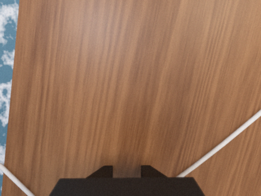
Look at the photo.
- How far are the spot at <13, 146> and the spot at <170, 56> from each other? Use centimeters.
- 14.8 centimetres
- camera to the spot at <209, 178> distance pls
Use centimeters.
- 16.7 centimetres
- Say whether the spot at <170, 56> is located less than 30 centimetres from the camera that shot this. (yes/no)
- Yes
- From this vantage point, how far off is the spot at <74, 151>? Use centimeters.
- 16.3 centimetres
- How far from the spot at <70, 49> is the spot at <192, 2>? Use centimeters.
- 9.9 centimetres
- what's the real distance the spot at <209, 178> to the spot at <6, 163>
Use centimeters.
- 17.4 centimetres
